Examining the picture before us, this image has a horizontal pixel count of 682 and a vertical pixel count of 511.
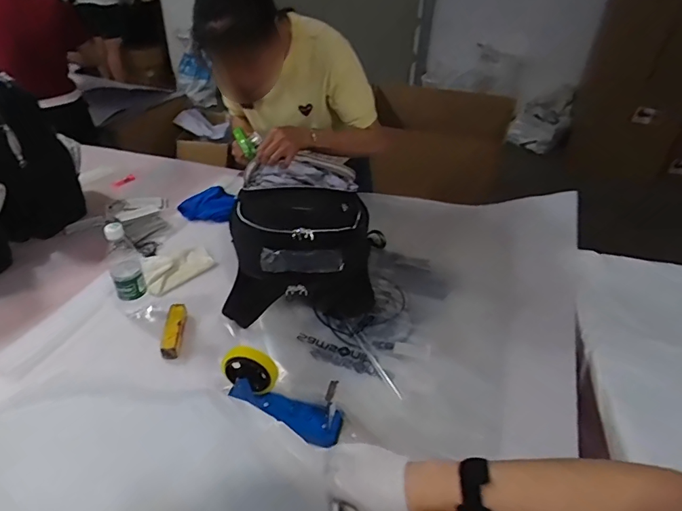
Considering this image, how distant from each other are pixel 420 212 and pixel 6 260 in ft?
3.95

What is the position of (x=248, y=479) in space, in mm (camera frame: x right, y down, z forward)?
(-90, 217, 439)

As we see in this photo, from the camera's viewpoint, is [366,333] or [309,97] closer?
[366,333]

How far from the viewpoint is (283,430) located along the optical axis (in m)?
0.52

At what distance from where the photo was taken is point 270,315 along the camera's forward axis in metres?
0.97

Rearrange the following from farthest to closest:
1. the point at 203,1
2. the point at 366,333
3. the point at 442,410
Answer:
1. the point at 366,333
2. the point at 442,410
3. the point at 203,1

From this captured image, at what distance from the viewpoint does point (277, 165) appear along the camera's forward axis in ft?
3.30

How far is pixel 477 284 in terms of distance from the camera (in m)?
1.51

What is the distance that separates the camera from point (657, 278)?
4.241 ft

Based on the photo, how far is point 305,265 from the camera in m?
0.88

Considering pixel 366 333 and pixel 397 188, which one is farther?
pixel 397 188

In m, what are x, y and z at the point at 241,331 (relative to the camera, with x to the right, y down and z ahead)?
(-0.209, 0.159, 0.953)

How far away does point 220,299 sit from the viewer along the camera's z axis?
1.01 m

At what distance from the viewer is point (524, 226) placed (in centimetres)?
144.7

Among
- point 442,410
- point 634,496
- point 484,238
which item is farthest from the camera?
point 484,238

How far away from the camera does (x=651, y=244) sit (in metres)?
1.36

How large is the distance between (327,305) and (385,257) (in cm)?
25.9

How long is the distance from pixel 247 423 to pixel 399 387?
461 mm

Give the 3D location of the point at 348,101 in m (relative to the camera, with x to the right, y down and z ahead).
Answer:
(0.015, -0.360, 1.086)

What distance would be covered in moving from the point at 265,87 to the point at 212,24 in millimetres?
209

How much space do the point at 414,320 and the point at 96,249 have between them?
819 millimetres

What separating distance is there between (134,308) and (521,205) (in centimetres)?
118.6

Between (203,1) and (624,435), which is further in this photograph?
(624,435)
